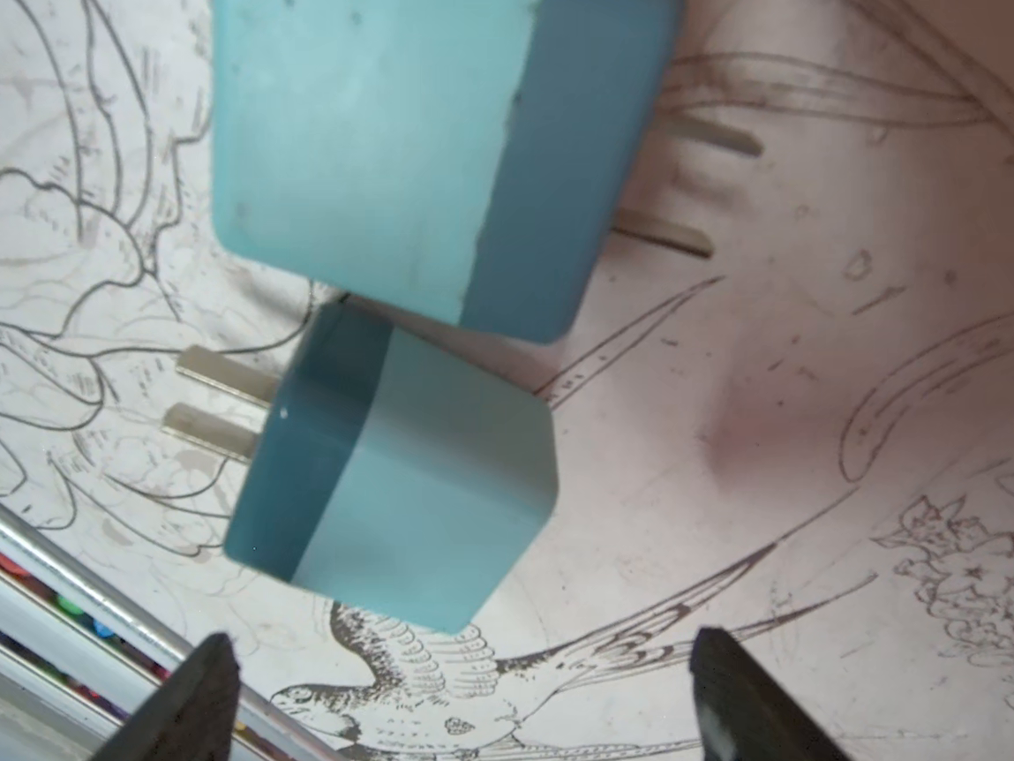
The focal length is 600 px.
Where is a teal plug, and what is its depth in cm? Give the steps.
Location: (446, 48)
Endpoints: (215, 54), (634, 154)
Size in the image = sqrt((634 - 215)^2 + (154 - 54)^2) = 431 px
True size ≈ 4.4 cm
Depth = focal length * true size / size in the image = 600 * 4.4 / 431 = 6.1 cm
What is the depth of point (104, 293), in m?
0.11
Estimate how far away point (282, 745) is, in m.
0.18
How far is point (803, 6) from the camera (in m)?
0.08
